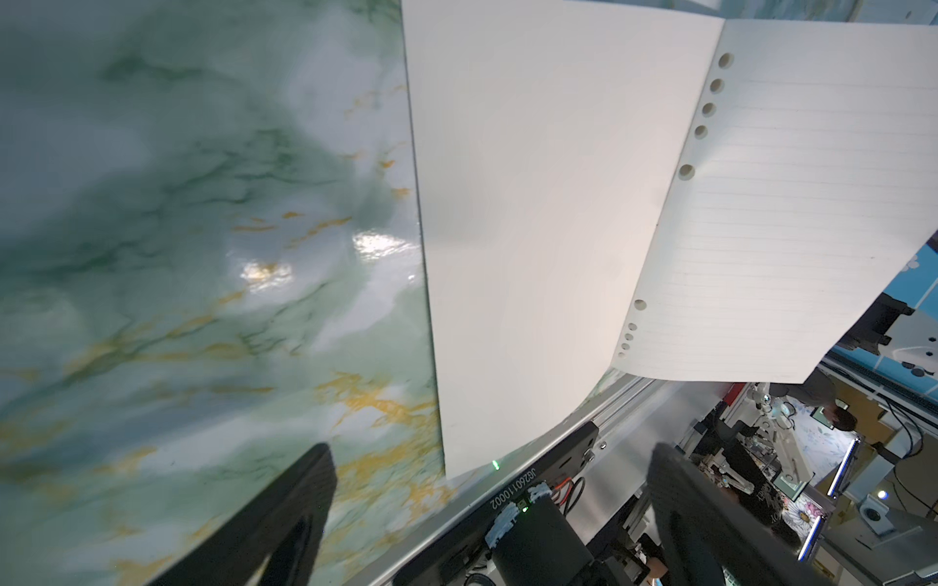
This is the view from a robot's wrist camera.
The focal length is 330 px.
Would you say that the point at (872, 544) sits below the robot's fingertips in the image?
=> Yes
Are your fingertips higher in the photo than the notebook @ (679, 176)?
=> No
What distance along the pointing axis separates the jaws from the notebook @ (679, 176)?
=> 126mm
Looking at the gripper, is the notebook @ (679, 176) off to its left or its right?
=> Right
